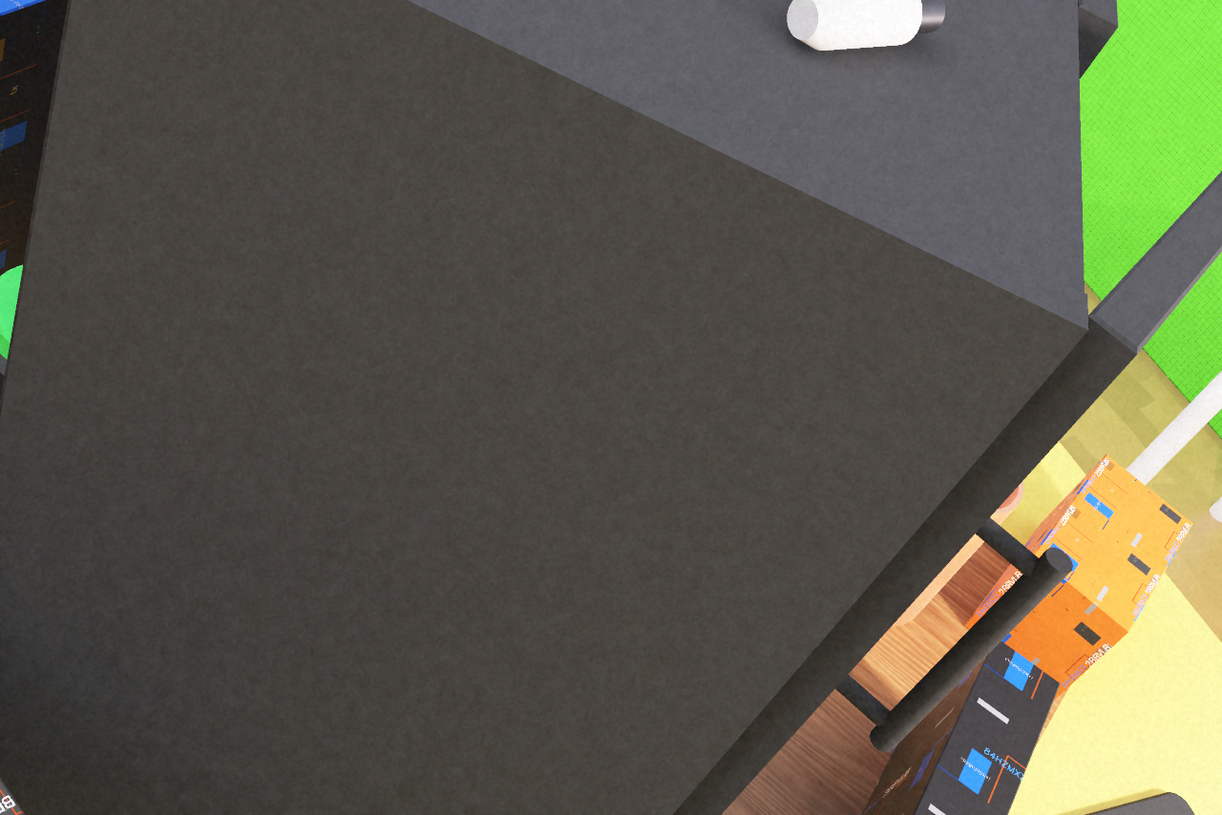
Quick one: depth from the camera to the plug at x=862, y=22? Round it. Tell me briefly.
The camera depth at the plug at x=862, y=22 is 38 cm.
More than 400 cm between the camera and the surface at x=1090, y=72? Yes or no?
no
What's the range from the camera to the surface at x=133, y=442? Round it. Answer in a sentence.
The surface at x=133, y=442 appears at a camera distance of 44 cm.
